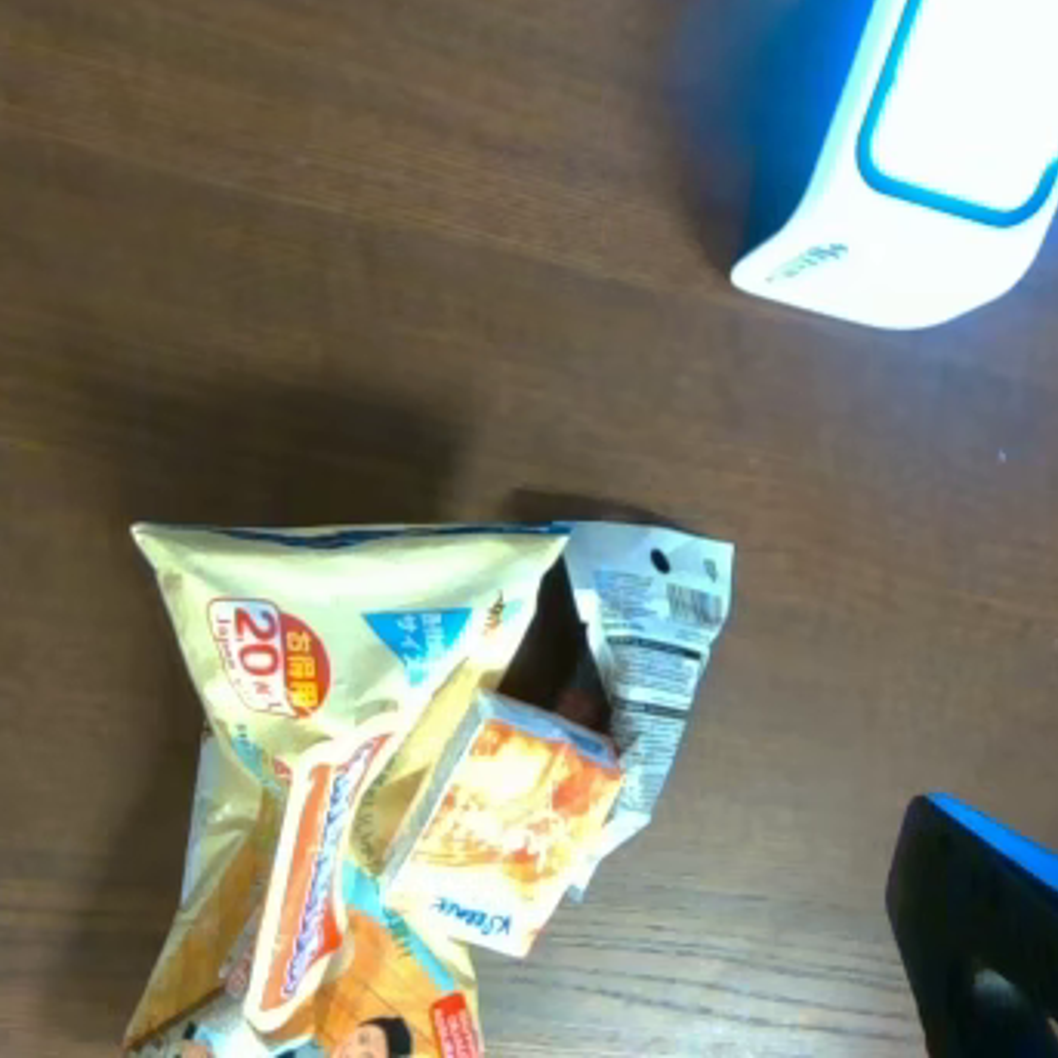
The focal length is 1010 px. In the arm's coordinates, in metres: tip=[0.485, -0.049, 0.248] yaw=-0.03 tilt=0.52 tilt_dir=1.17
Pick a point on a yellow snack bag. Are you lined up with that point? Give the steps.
Yellow snack bag: at (353, 627)
Where the gripper would land: (264, 643)
Offset right in the image ~ 0.025 m
Offset up in the image ~ 0.004 m
Image right, in the arm's axes = (cos(yaw), sin(yaw)) = (cos(-0.03), sin(-0.03)) = (1.000, -0.030)
Image up, in the arm's axes = (-sin(yaw), cos(yaw)) = (0.030, 1.000)
Move = offset right * image right + offset up * image up = 0.025 * (1.000, -0.030) + 0.004 * (0.030, 1.000) = (0.025, 0.003) m
Target = tip + move = (0.485, -0.049) + (0.025, 0.003) = (0.510, -0.046) m
Distance to move = sqrt(0.025**2 + 0.003**2) = 0.025 m
Lined up (within 0.02 m)? 0.025 >= 0.02, so no
